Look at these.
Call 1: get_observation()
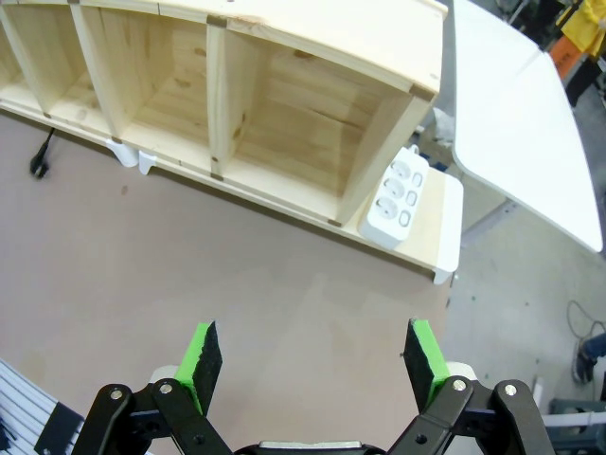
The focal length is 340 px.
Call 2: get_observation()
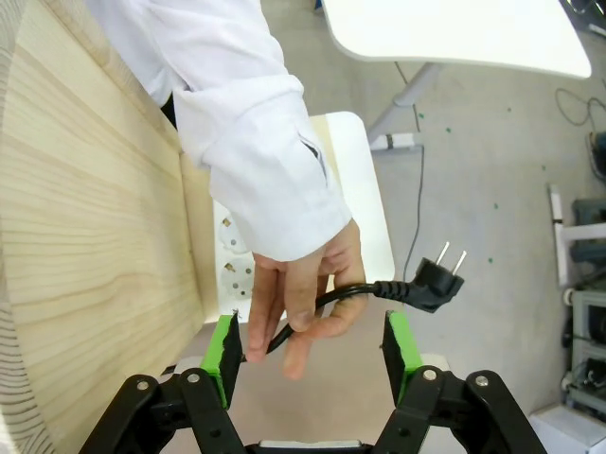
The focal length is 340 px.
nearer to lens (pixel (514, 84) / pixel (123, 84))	Pixel (123, 84)
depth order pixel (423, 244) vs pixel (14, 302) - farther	Pixel (423, 244)
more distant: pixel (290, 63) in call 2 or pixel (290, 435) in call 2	Pixel (290, 63) in call 2
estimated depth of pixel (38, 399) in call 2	7 centimetres
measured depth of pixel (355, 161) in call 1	53 centimetres
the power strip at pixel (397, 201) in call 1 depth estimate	51 centimetres
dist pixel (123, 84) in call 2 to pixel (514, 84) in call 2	196 centimetres
